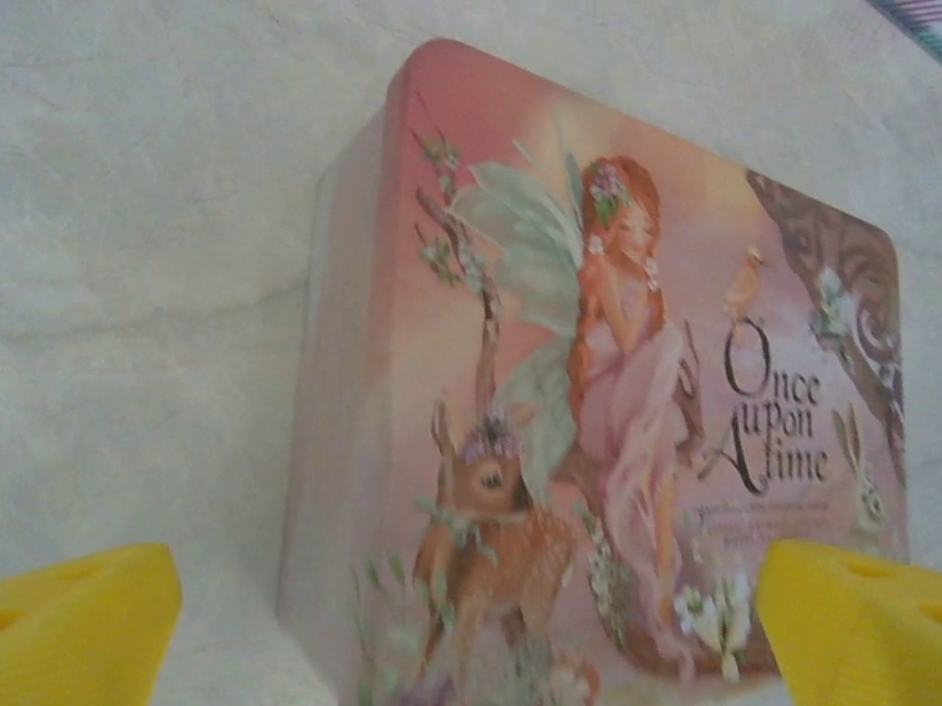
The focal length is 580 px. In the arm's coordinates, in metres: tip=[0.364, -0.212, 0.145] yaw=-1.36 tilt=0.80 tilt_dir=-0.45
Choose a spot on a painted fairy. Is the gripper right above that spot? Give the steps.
Painted fairy: pixel (626, 316)
Going straight down, the gripper lands at: (366, 537)
Offset right in the picture ≈ 0.076 m
Offset up in the picture ≈ 0.056 m
Picture right, in the arm's axes = (cos(yaw), sin(yaw)) = (cos(-1.36), sin(-1.36)) = (0.209, -0.978)
Picture up, in the arm's axes = (-sin(yaw), cos(yaw)) = (0.978, 0.209)
Move = offset right · picture right + offset up · picture up = 0.076 · (0.209, -0.978) + 0.056 · (0.978, 0.209) = (0.071, -0.063) m
New position = tip + move = (0.364, -0.212) + (0.071, -0.063) = (0.435, -0.275) m
Distance to move = √(0.071² + (-0.063)²) = 0.095 m
Lined up (within 0.02 m)? 0.095 ≥ 0.02, so no
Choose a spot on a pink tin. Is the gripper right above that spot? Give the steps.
Pink tin: pixel (386, 441)
Going straight down, the gripper lands at: (366, 537)
Offset right in the picture ≈ 0.002 m
Offset up in the picture ≈ 0.021 m
Picture right, in the arm's axes = (cos(yaw), sin(yaw)) = (cos(-1.36), sin(-1.36)) = (0.209, -0.978)
Picture up, in the arm's axes = (-sin(yaw), cos(yaw)) = (0.978, 0.209)
Move = offset right · picture right + offset up · picture up = 0.002 · (0.209, -0.978) + 0.021 · (0.978, 0.209) = (0.021, 0.002) m
New position = tip + move = (0.364, -0.212) + (0.021, 0.002) = (0.385, -0.210) m
Distance to move = √(0.021² + 0.002²) = 0.021 m
Lined up (within 0.02 m)? 0.021 ≥ 0.02, so no
